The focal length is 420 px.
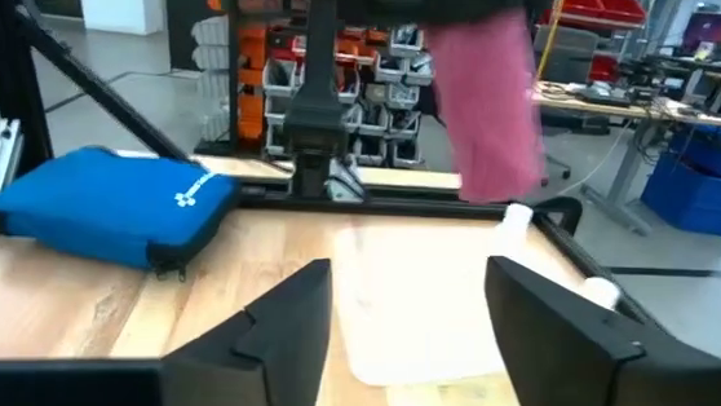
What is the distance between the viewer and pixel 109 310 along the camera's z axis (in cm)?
39.3

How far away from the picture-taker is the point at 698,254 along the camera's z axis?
2.483m

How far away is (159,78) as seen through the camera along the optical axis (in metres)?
4.088

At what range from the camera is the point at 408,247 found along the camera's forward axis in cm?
56.1

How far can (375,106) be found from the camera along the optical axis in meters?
2.275

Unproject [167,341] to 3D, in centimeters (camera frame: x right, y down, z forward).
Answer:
(-17.1, 12.3, 37.1)

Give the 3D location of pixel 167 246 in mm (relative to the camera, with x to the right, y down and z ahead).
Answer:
(-195, 44, 424)

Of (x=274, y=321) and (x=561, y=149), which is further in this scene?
(x=561, y=149)

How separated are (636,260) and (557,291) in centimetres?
273.6

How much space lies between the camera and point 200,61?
8.033ft

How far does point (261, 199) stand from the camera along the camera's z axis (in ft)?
1.952

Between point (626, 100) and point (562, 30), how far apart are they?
1111mm

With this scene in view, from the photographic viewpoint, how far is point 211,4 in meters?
2.470

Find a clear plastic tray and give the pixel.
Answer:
(419,310)

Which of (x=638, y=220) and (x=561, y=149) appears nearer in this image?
(x=638, y=220)

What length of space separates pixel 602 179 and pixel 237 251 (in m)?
3.449

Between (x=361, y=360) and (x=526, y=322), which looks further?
(x=361, y=360)

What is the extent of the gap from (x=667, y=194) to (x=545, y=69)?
1.225 m
